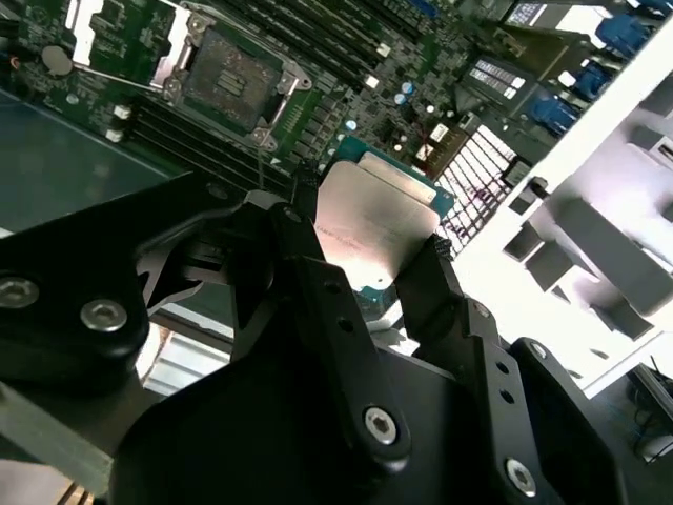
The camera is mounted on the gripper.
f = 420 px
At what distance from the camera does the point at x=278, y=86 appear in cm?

30.9

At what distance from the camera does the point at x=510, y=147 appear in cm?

23.6

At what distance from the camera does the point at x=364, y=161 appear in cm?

13.2

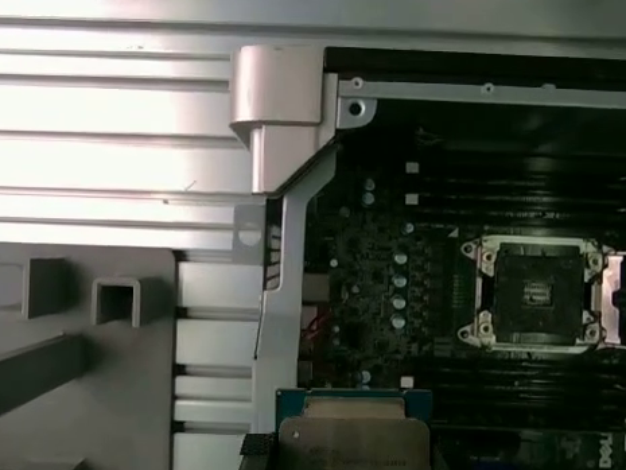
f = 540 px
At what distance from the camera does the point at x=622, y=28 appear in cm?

37.3

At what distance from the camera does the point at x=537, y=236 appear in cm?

34.6

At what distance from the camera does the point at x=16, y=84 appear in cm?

38.0

